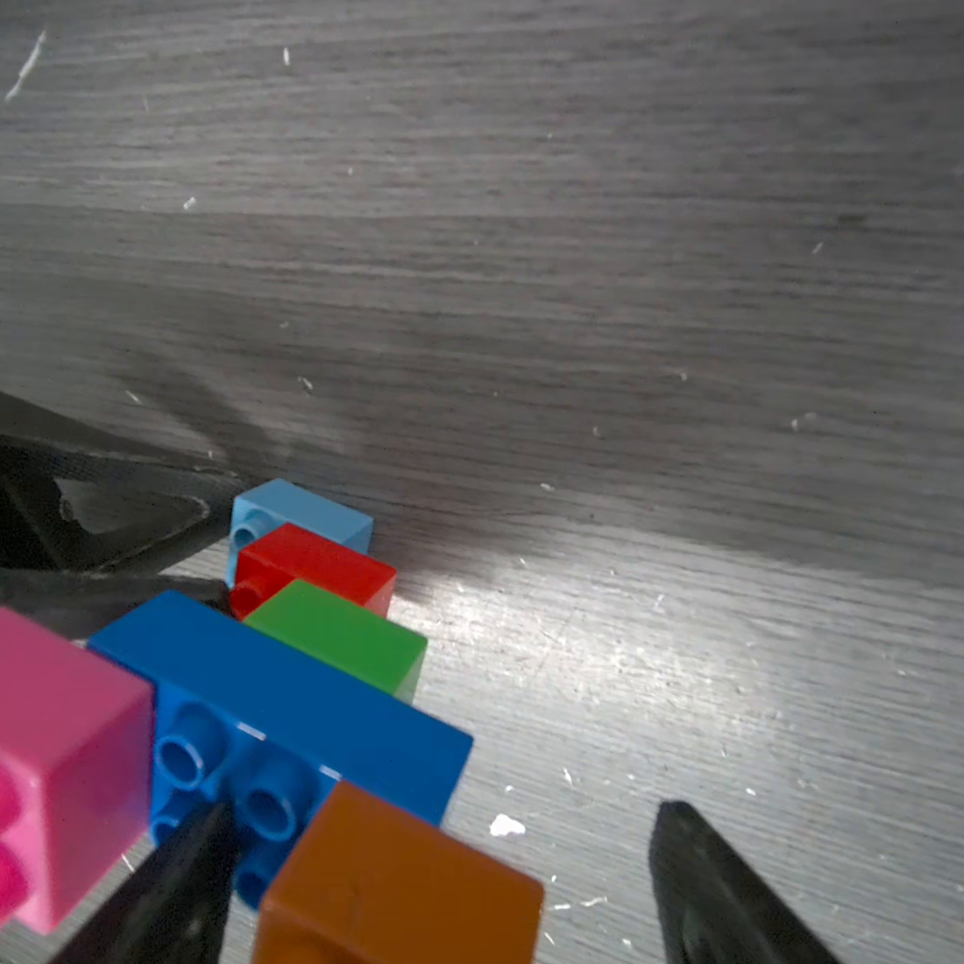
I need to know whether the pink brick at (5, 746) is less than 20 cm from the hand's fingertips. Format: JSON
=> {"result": true}
